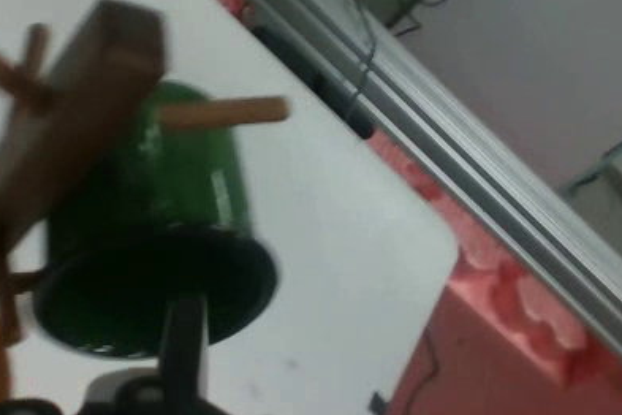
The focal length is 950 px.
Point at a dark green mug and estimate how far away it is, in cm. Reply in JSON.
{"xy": [151, 232], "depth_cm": 32.3}
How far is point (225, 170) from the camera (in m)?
0.355
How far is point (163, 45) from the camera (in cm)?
29.7
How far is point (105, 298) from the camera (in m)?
0.383
